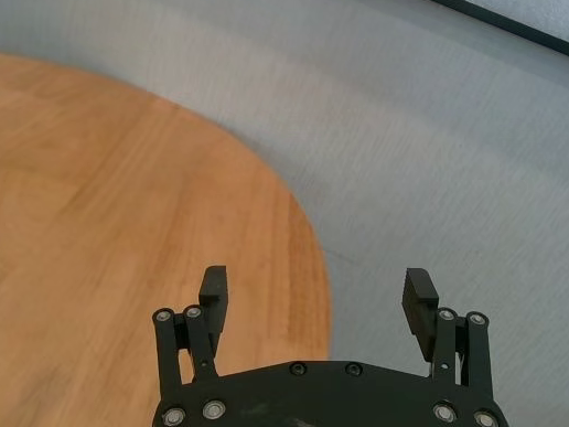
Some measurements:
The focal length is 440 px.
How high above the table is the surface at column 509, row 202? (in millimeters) 62 millimetres.
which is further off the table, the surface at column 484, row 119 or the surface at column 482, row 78 The surface at column 482, row 78.
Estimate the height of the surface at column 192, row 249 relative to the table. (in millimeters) 0 millimetres.
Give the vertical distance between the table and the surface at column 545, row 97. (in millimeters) 189 millimetres.
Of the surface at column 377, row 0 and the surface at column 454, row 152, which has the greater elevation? The surface at column 377, row 0.
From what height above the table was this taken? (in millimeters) 253 millimetres.
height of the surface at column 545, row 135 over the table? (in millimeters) 151 millimetres.
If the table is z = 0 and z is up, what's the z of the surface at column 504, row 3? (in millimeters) 259 millimetres.
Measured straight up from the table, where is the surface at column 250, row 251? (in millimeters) 0 millimetres.
